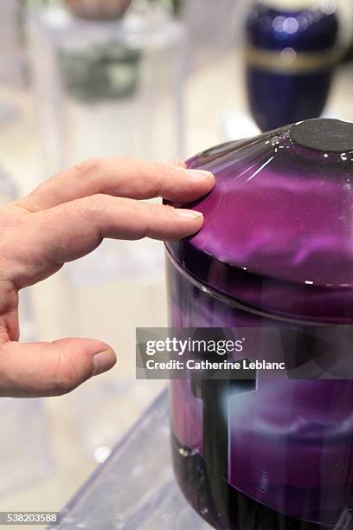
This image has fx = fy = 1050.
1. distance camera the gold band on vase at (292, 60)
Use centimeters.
Estimated at 169.2 cm.
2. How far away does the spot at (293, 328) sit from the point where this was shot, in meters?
0.708 m or so.
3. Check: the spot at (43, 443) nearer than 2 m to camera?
Yep.
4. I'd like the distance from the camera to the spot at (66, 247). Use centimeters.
75.4 cm.
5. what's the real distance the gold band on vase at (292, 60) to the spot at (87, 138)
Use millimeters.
About 353 mm.
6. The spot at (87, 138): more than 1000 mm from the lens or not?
Yep.
